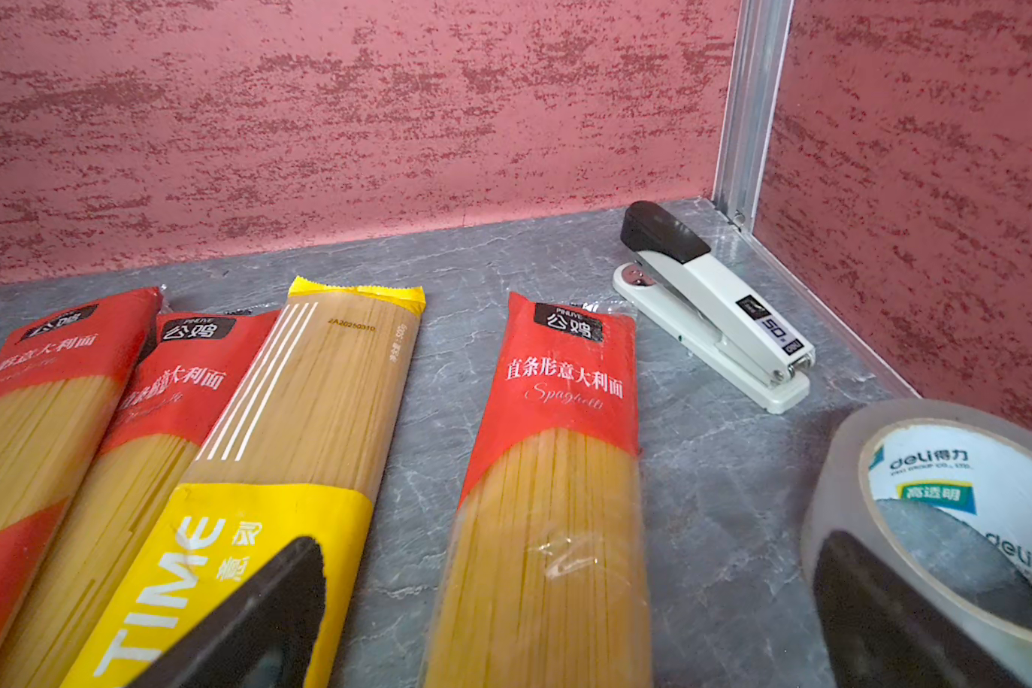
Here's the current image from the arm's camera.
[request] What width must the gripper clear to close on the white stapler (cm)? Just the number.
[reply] 5.2
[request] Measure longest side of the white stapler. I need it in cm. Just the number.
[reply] 14.6
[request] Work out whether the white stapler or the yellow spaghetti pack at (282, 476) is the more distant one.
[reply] white stapler
